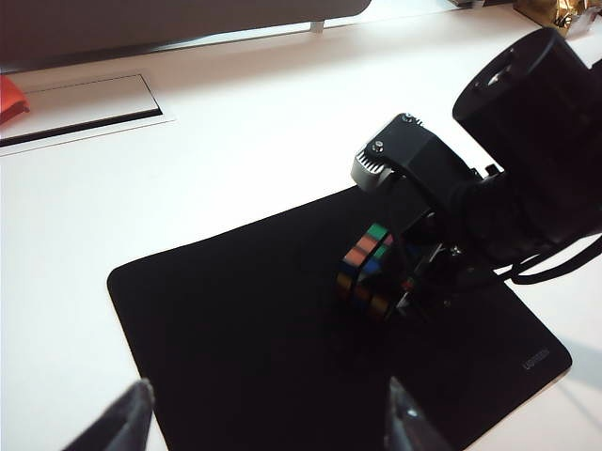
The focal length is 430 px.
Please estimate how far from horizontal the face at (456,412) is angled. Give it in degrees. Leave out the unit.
1
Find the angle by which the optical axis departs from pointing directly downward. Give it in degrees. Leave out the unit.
39
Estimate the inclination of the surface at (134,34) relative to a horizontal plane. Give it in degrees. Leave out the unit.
84
